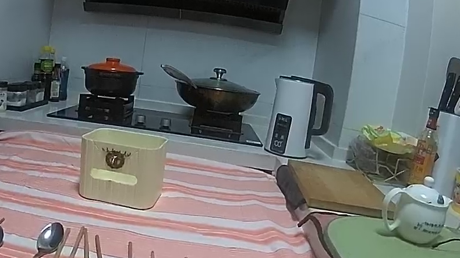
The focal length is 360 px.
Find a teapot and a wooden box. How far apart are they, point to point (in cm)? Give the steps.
Teapot: at (418, 222), depth ≈ 48.2 cm
Wooden box: at (120, 164), depth ≈ 69.0 cm
Offset in the image plane ≈ 51.1 cm
Depth offset = 69.0 - 48.2 = 20.8 cm
Distance = √(offset in the image plane² + depth offset²) = √(51.1² + 20.8²) = 55.2 cm
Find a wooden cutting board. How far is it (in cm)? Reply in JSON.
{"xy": [331, 188], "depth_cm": 73.3}
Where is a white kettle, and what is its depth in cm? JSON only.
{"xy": [292, 128], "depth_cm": 103.5}
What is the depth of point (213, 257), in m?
0.563
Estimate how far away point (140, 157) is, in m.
0.682
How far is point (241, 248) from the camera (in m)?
0.597
